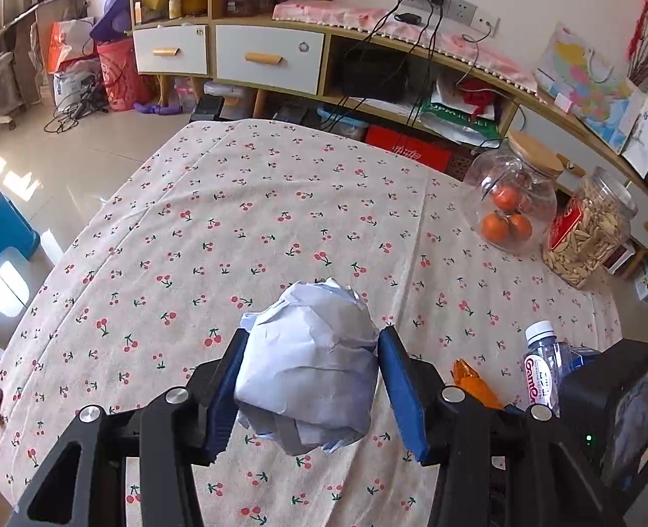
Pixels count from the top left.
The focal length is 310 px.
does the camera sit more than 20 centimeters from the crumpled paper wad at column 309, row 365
no
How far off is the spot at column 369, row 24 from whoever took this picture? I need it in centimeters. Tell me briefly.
Looks like 66 centimeters.
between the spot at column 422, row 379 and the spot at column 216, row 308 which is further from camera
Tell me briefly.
The spot at column 216, row 308 is farther.
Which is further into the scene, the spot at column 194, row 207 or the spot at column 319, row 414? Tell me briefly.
I'd go with the spot at column 194, row 207.
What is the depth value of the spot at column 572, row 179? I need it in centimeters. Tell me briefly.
That's 71 centimeters.
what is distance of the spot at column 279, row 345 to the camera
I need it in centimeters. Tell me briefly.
Its depth is about 9 centimeters.
